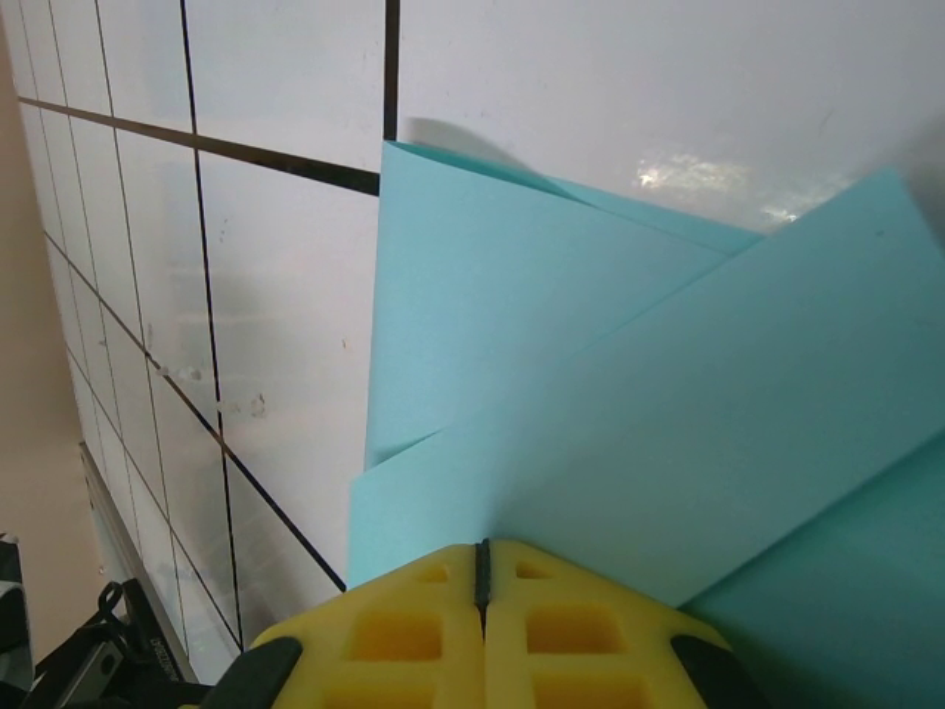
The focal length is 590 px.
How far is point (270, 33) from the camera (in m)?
0.120
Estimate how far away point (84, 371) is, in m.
0.461
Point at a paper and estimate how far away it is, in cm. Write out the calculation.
Location: (660, 457)
Opposite edges: (601, 340), (735, 568)
Size in the image = sqrt((735 - 601)^2 + (568 - 340)^2) = 264 px
Real size ≈ 3.0 cm
Depth = focal length * real size / size in the image = 590 * 3.0 / 264 = 6.7 cm
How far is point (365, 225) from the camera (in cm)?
10.7
